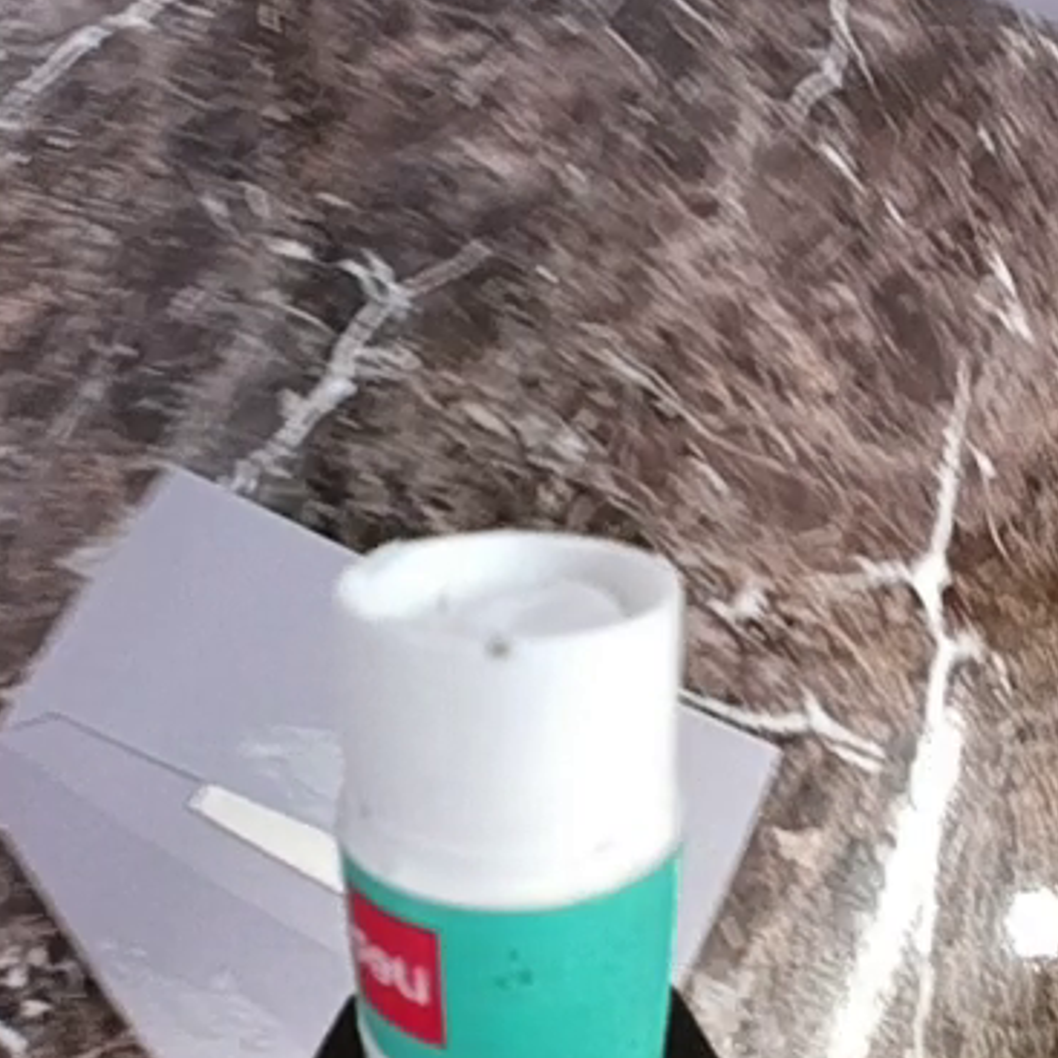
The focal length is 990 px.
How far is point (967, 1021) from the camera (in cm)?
24.5
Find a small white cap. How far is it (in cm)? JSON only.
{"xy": [505, 658], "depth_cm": 5.1}
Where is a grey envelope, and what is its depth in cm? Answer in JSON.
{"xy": [174, 687], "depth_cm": 29.0}
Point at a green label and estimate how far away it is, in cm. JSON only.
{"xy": [520, 1013], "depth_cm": 5.6}
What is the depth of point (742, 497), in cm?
32.8
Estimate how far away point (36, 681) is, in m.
0.290
